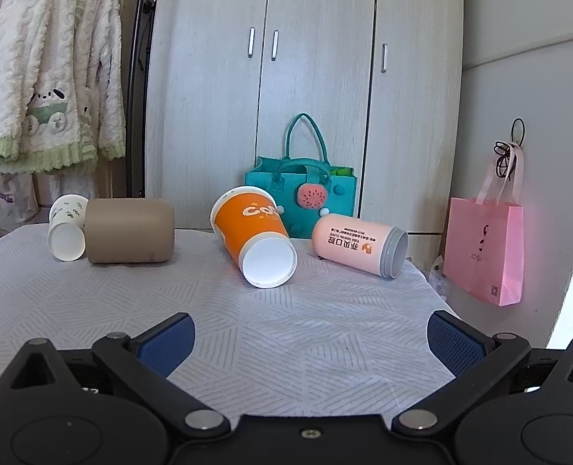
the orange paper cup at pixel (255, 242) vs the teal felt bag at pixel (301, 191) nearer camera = orange paper cup
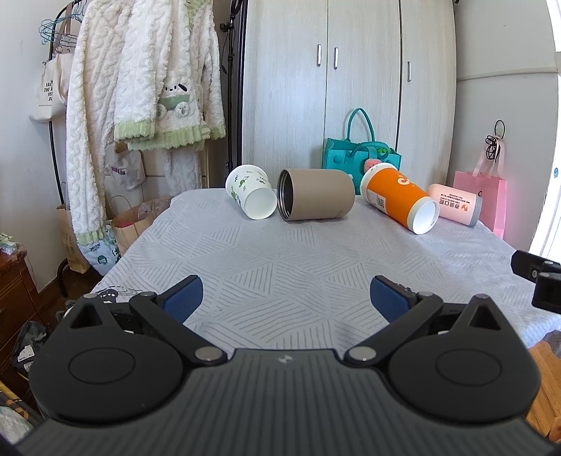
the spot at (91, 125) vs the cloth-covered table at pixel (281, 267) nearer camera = cloth-covered table at pixel (281, 267)
